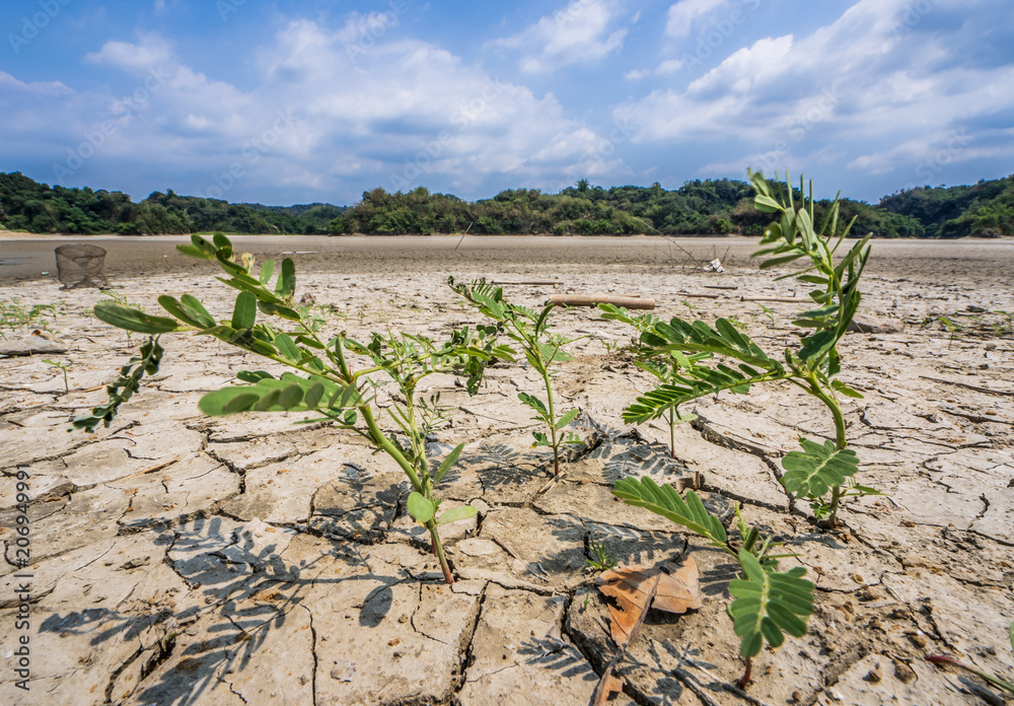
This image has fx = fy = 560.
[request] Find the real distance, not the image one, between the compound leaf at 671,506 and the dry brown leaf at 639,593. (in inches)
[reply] 2.1
